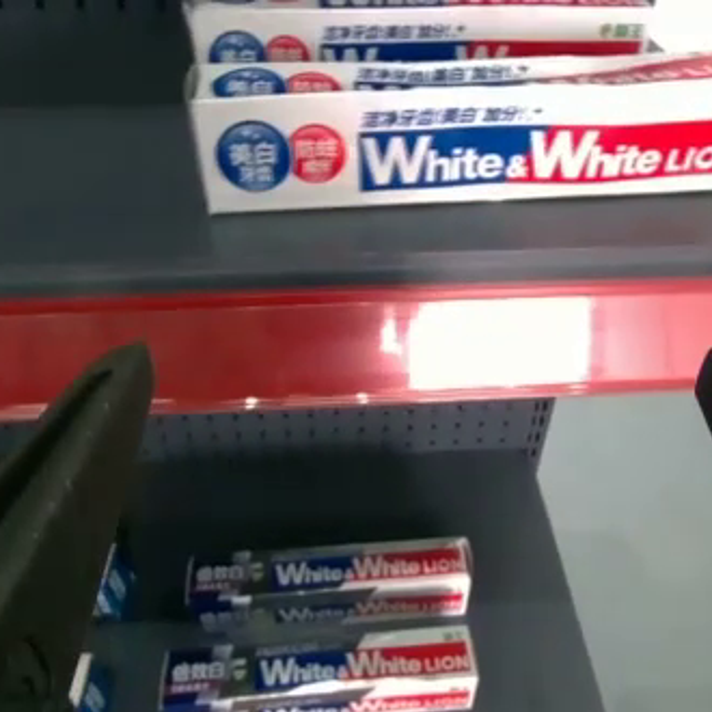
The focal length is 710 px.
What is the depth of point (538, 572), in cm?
62.7
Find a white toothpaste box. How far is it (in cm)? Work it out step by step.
Position in the image: (631, 126)
Endpoints: (487, 63), (491, 199)
Size in the image = √((491 − 487)² + (199 − 63)²) = 136 px
Physical size ≈ 5.0 cm
Depth = focal length × physical size / size in the image = 710 × 5.0 / 136 = 26.1 cm
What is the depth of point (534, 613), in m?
0.60
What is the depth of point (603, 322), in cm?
24.5
